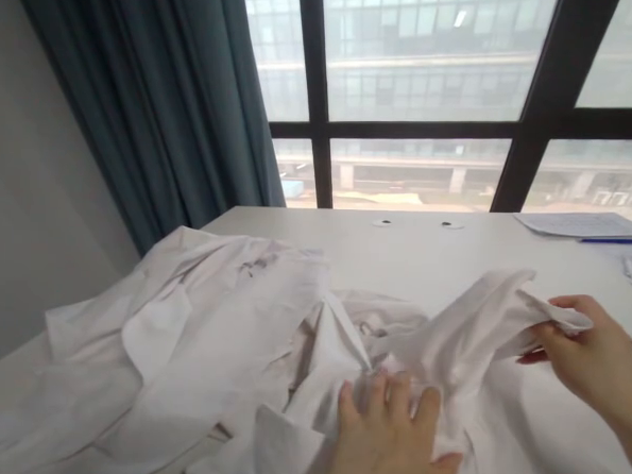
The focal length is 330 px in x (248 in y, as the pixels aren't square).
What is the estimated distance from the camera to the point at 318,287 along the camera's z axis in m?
0.49

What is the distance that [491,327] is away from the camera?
26.3 cm

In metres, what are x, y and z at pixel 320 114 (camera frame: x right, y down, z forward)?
(0.024, -0.581, 1.364)

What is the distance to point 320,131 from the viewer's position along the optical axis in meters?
1.42

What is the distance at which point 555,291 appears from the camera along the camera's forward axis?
556 mm

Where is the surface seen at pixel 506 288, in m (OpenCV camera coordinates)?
(0.161, 0.057, 0.261)

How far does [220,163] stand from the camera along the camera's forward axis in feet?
4.62

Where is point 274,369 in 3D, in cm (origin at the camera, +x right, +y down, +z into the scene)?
(-5.0, 21.4, 37.7)

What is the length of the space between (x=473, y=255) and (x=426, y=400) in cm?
56.6

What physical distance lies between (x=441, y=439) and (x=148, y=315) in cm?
37.1

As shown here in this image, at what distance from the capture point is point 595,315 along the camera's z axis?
0.781 feet

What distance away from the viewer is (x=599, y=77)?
117.7cm

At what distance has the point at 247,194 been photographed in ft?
4.55

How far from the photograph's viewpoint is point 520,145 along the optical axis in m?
1.30
